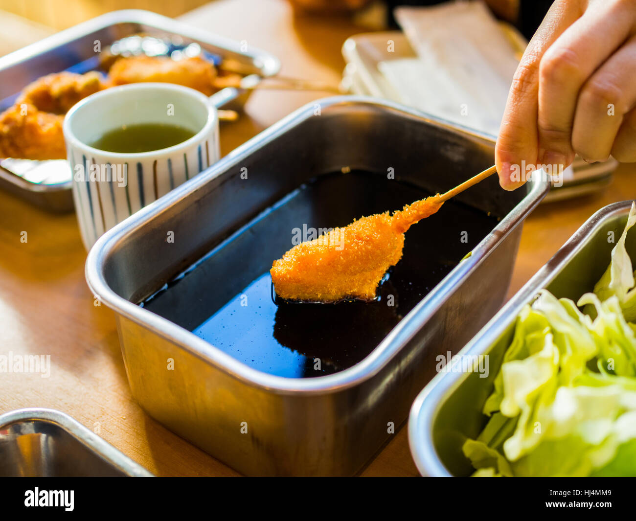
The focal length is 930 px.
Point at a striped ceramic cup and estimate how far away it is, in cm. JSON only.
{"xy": [135, 171], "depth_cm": 40.0}
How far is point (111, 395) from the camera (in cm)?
38.4
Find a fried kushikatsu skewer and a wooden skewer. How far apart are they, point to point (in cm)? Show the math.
Fried kushikatsu skewer: pixel (354, 254), depth ≈ 40.4 cm
Wooden skewer: pixel (467, 184), depth ≈ 39.4 cm
Offset in the image plane ≈ 5.6 cm
Depth offset = 40.4 - 39.4 = 1.0 cm
Total distance = √(offset in the image plane² + depth offset²) = √(5.6² + 1.0²) = 5.7 cm
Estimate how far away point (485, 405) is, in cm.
32.7
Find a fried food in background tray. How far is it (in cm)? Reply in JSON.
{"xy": [165, 72], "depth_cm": 53.2}
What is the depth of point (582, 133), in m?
0.341
